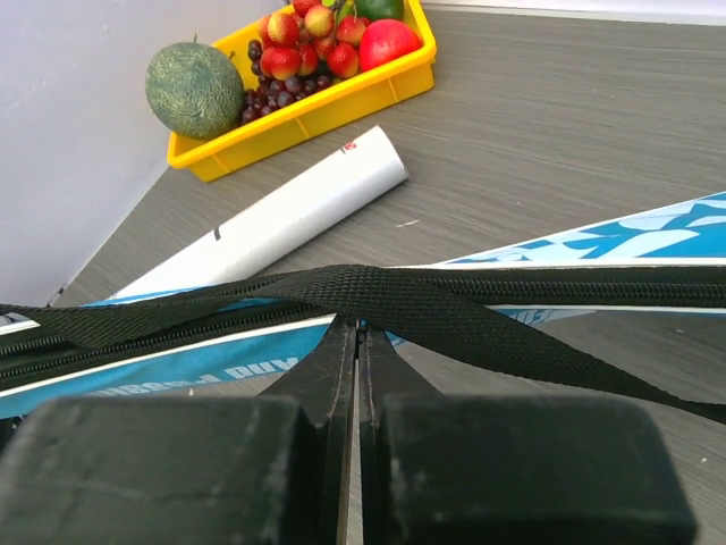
Query: Point (x=368, y=122): less than 30 inches from camera? (Y/N)
Result: Y
Query: Looking at this photo, is point (x=342, y=269) farther from the camera than point (x=577, y=66)? (Y/N)
Result: N
Query: Estimate the camera's range to point (x=230, y=319).
Result: 6.0 inches
Query: please estimate depth for point (x=109, y=204)
Result: 28.0 inches
Query: Estimate depth: point (x=629, y=434).
Result: 1.3 inches
